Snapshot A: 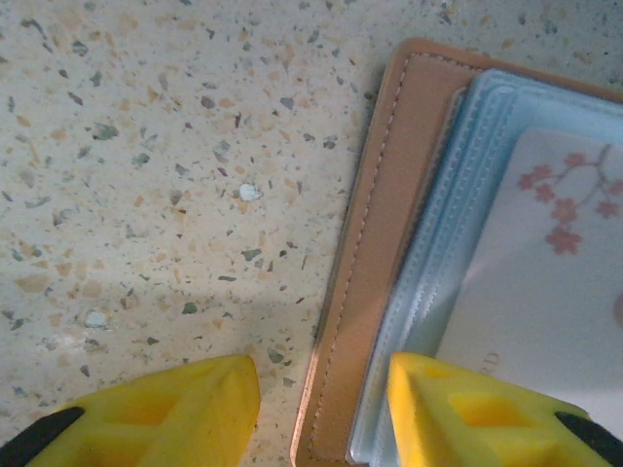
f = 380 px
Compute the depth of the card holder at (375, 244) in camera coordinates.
Approx. 8.4 cm
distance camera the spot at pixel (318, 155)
Approx. 8.4 cm
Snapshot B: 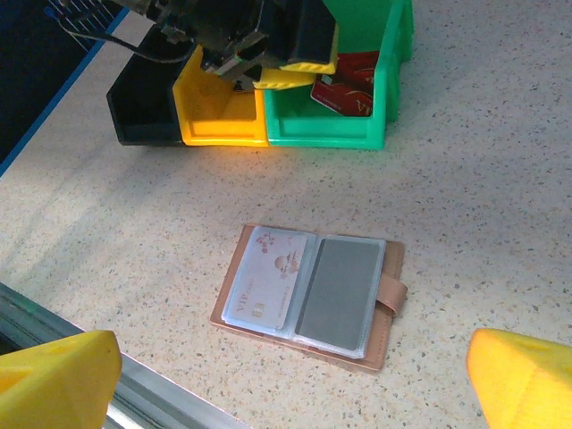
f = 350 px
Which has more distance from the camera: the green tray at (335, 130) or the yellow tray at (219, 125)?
The yellow tray
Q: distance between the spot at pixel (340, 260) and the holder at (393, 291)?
Approx. 5.1 cm
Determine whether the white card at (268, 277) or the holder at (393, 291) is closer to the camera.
The holder
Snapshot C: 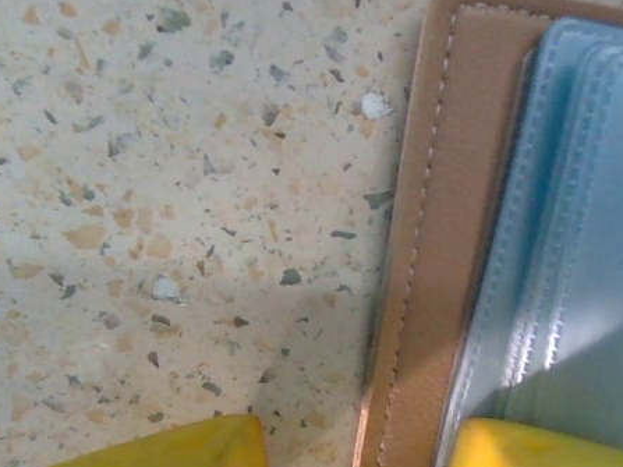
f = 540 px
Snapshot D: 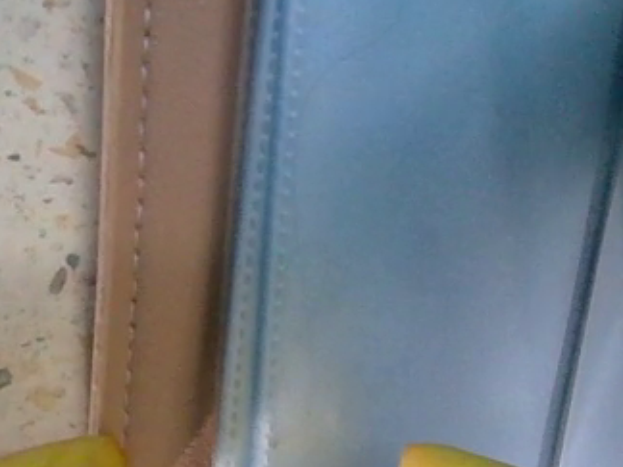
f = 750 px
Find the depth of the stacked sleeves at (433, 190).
Approx. 9.0 cm
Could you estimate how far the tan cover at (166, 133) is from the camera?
Approx. 7.8 cm
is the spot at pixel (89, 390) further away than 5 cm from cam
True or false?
True
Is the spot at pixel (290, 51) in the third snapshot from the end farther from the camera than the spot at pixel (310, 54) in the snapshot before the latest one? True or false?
True
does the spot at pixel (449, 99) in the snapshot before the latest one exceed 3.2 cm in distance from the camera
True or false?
True
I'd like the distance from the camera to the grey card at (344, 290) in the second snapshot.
Approx. 28.0 cm
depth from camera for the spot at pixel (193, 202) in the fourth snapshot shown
Approx. 8.2 cm
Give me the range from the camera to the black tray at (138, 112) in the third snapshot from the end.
Approx. 48.9 cm
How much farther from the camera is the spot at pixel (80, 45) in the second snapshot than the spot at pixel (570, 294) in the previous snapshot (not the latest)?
70.0 cm
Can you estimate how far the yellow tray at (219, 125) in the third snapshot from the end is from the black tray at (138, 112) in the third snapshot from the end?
Approx. 17.1 cm
